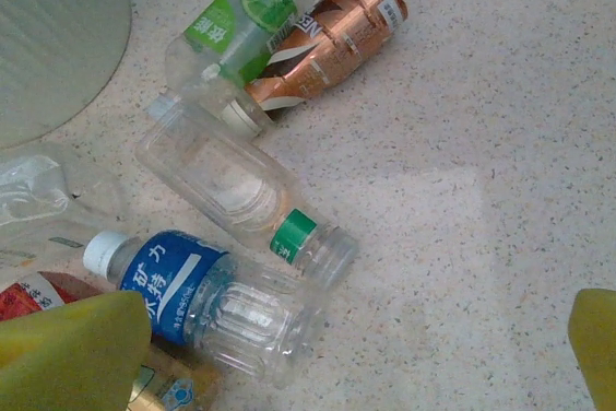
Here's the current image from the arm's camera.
Input: To put the blue-labelled bottle at <214, 302> at the image centre by sliding the object itself, should it move right or left? Answer in JSON.
Output: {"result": "right"}
Input: Judging by the camera image, is 'the gripper is not to the right of the blue-labelled bottle at <214, 302>' true or false? Answer in JSON.
Output: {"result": "false"}
